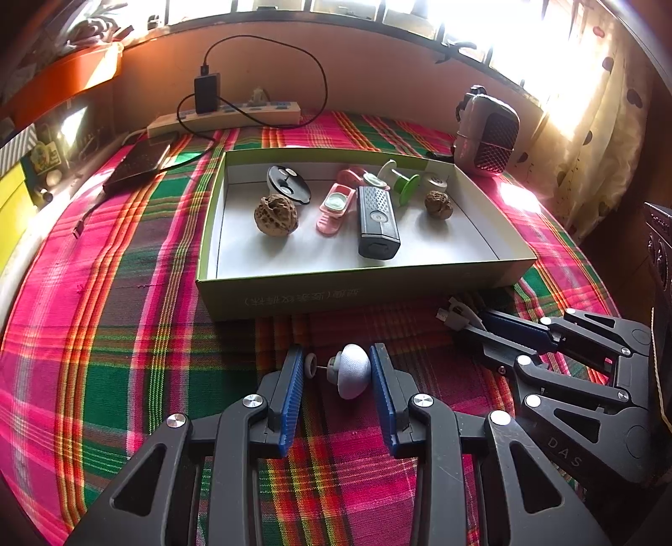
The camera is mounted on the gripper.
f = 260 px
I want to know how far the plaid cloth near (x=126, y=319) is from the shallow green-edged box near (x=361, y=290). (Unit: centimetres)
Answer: 14.6
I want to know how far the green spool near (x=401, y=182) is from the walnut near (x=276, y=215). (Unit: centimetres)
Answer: 12.1
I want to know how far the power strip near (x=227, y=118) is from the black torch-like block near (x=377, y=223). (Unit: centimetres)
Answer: 32.2
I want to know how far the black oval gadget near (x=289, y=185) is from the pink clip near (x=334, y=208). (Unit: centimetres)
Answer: 5.0
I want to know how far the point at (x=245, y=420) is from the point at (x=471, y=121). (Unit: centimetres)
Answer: 40.4
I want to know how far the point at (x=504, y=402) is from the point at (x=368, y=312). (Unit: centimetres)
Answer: 10.9
